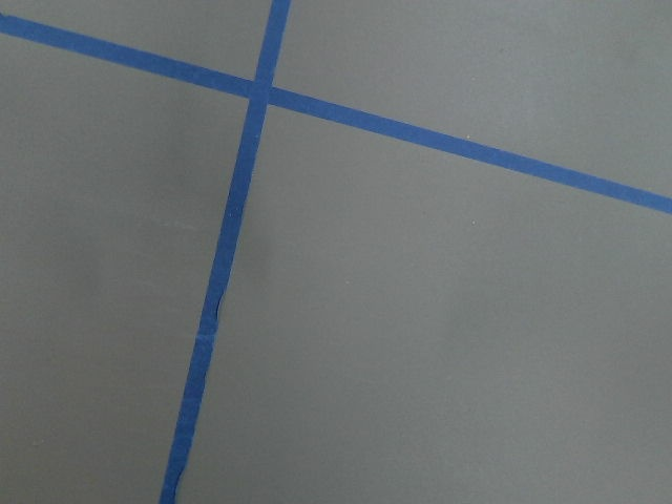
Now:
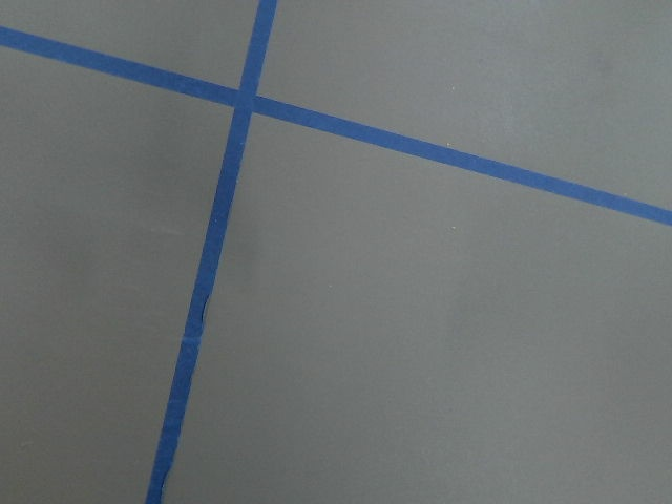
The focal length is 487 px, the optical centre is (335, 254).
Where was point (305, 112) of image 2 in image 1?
[321, 104]
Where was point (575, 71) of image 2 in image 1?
[599, 62]
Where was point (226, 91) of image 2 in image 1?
[241, 82]
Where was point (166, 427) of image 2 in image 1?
[180, 426]
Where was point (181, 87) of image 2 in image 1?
[194, 78]
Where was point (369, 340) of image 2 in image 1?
[386, 338]
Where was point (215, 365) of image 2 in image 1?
[230, 363]
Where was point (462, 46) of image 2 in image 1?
[483, 36]
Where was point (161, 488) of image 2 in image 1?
[175, 488]
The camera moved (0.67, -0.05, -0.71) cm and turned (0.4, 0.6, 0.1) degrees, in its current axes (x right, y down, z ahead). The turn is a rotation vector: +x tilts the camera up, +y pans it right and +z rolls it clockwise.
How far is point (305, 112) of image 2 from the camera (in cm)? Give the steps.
Match in image 1: (321, 104)
Lens distortion: small
Without the rotation = (321, 104) rotated by (-0.4, -0.6, -0.1) degrees = (316, 108)
Parallax in x = 316 − 305 = 11 px
Pixels from centre = 316 − 335 = -19 px
Depth = (focal length × move right − pixels from centre × move ahead) / parallax = (487 × 0.67 − (-19) × (-0.71)) / 11 = (326.29 − 13.49) / 11 = 312.8 / 11 = 28.4 cm
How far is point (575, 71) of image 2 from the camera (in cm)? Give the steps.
Match in image 1: (599, 62)
Lens distortion: small
Without the rotation = (599, 62) rotated by (-0.4, -0.6, -0.1) degrees = (591, 67)
Parallax in x = 591 − 575 = 16 px
Pixels from centre = 591 − 335 = 256 px
Depth = (focal length × move right − pixels from centre × move ahead) / parallax = (487 × 0.67 − 256 × (-0.71)) / 16 = (326.29 − (-181.76)) / 16 = 508.05 / 16 = 31.8 cm
